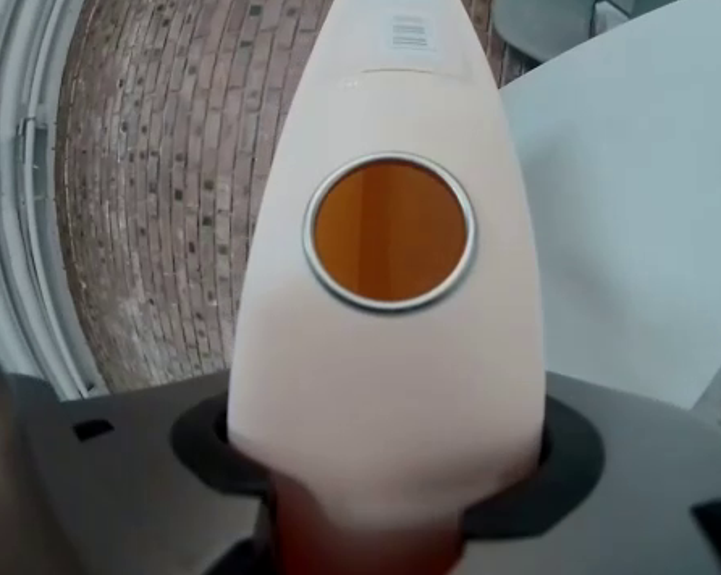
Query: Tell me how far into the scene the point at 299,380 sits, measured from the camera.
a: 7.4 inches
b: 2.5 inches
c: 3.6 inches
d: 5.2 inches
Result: b: 2.5 inches
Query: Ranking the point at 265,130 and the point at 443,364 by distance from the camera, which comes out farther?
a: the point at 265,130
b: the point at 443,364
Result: a: the point at 265,130
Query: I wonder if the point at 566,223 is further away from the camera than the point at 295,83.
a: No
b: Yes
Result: a: No
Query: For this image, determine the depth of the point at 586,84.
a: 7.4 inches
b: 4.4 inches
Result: a: 7.4 inches
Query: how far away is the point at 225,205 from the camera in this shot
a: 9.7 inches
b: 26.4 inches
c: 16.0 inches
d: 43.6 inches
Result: b: 26.4 inches
